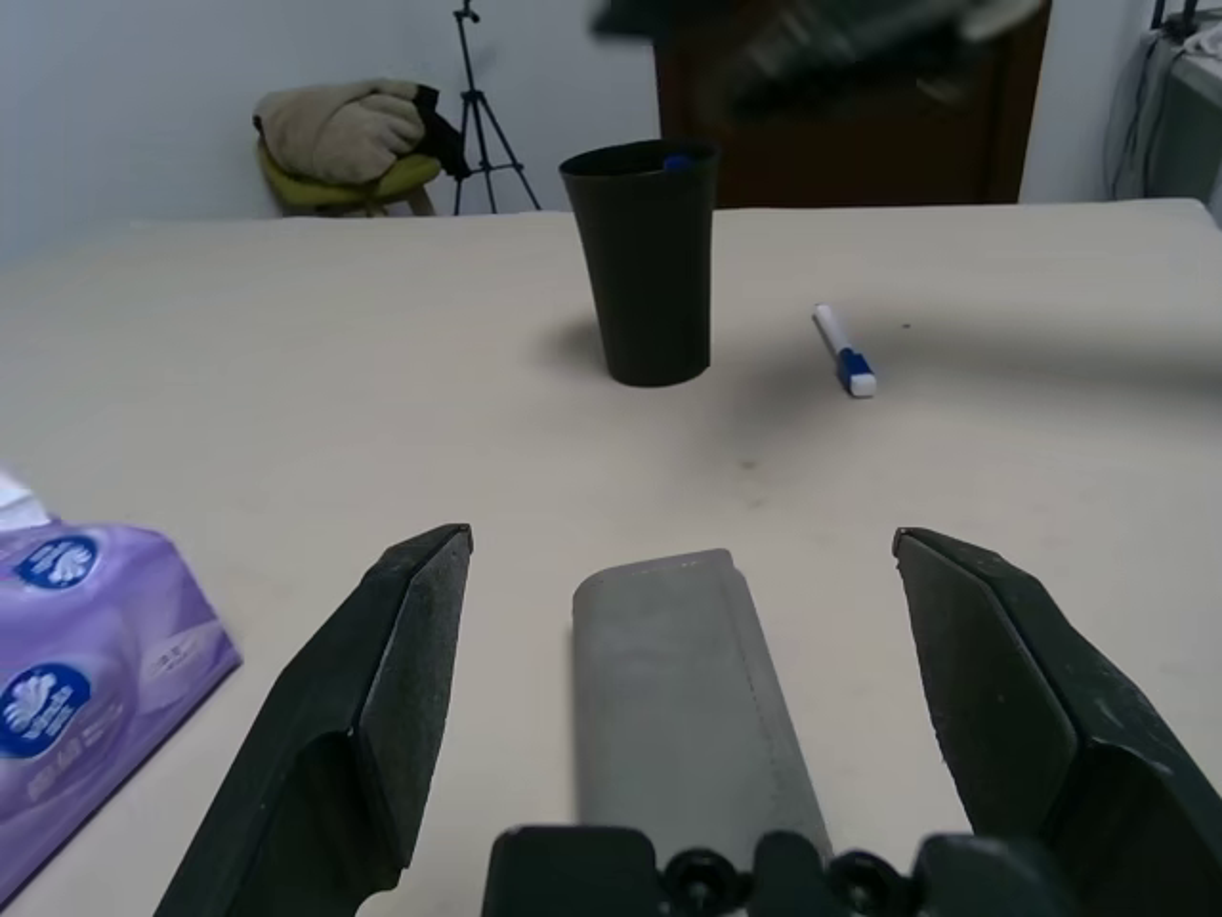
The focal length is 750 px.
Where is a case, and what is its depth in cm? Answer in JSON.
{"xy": [686, 690], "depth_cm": 20.4}
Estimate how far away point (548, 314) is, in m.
0.530
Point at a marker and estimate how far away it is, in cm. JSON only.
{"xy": [841, 348], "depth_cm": 41.0}
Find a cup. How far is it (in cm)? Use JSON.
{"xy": [644, 258], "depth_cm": 37.0}
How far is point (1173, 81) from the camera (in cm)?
152.6
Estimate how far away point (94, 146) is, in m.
1.336
